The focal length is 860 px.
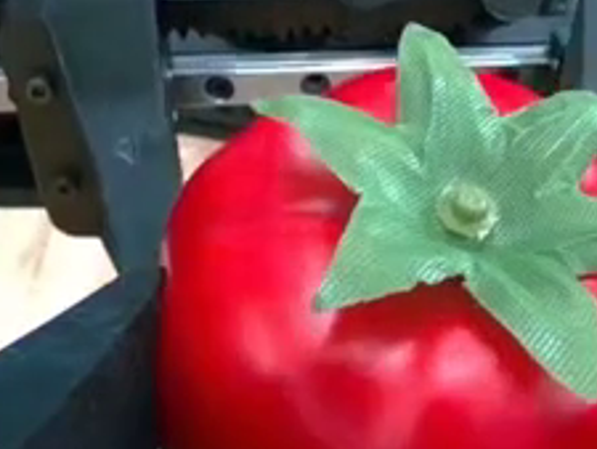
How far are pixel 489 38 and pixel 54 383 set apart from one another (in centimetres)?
12.6

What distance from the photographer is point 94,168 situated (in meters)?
0.144

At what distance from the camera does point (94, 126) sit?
0.483 feet

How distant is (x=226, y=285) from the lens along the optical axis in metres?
0.088

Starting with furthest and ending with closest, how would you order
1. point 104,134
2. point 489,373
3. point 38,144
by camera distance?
1. point 38,144
2. point 104,134
3. point 489,373

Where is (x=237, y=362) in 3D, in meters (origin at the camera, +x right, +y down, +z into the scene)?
(-0.006, 0.013, 0.086)

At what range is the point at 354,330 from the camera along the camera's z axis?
0.083 metres

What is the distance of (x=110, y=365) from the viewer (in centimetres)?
8.5

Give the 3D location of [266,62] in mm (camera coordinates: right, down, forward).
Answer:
(-6, -33, 176)

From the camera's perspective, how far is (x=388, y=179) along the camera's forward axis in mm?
87

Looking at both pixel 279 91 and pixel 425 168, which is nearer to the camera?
pixel 425 168

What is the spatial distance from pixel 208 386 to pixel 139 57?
7.8 cm

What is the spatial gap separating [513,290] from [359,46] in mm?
105

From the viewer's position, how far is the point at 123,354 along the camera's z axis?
88mm

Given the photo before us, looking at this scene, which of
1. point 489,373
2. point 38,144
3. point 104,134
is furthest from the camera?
point 38,144

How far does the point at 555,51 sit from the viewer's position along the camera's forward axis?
0.172m

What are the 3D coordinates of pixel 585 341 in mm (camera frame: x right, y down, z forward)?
(27, 11, 80)

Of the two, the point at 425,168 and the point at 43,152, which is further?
the point at 43,152

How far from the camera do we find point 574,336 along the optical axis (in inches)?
3.17

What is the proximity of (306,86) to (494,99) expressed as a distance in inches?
3.13

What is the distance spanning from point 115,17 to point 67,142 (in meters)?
0.027
